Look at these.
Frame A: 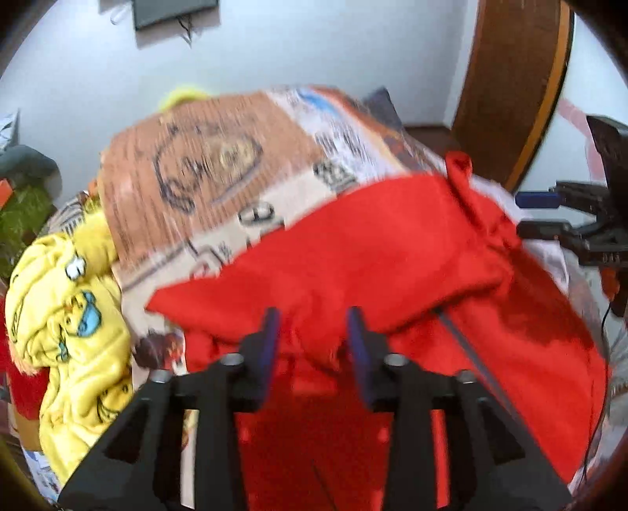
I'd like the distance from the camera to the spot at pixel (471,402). 5cm
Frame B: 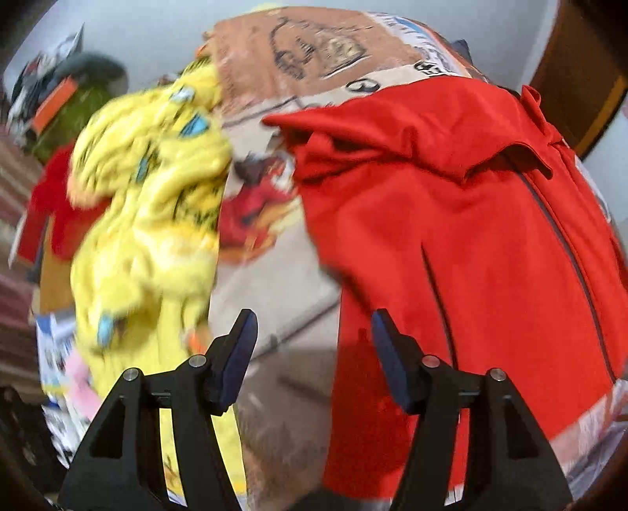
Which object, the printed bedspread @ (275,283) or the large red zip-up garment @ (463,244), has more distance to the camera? the printed bedspread
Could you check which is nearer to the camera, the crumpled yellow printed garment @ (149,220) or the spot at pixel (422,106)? the crumpled yellow printed garment @ (149,220)
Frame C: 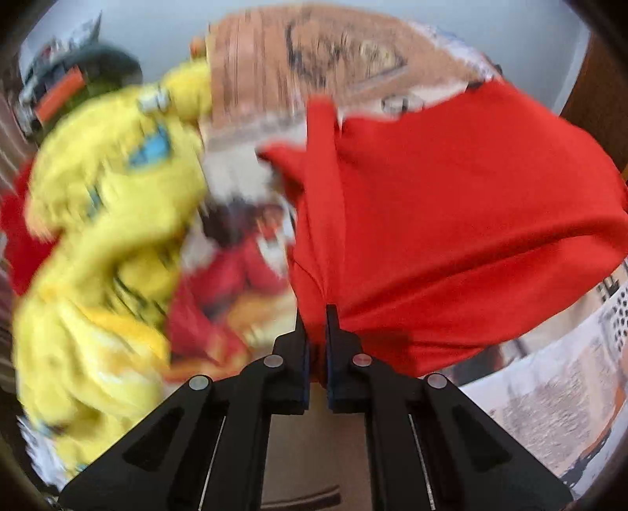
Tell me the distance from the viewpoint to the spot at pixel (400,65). 29cm
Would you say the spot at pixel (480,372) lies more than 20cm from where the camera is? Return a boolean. false
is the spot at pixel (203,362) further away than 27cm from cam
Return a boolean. false
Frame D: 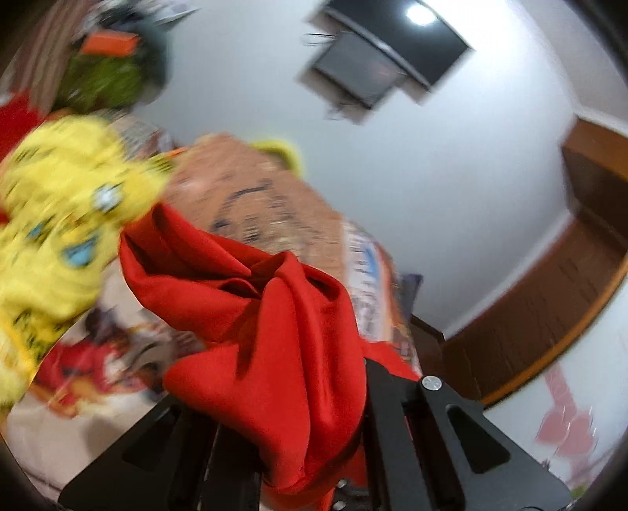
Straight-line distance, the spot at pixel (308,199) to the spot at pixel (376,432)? 61cm
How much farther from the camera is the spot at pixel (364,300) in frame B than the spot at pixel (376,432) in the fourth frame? 13cm
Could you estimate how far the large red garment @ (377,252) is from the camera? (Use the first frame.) 25cm
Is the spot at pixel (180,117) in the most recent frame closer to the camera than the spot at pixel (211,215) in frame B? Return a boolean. false
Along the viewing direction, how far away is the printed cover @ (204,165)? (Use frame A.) 40cm
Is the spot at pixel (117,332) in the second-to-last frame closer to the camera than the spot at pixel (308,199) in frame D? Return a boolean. true
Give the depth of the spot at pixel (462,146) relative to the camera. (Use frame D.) 116cm
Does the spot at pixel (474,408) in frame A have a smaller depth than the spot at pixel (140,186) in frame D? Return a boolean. true
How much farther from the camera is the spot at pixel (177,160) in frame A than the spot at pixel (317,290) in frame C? 24cm
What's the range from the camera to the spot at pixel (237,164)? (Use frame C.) 25cm
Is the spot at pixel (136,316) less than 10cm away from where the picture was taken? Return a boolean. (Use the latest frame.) false
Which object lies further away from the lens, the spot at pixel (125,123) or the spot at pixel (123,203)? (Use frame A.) the spot at pixel (125,123)
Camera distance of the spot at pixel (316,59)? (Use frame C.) 27cm
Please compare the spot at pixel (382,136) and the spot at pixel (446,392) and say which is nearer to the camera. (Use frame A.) the spot at pixel (446,392)
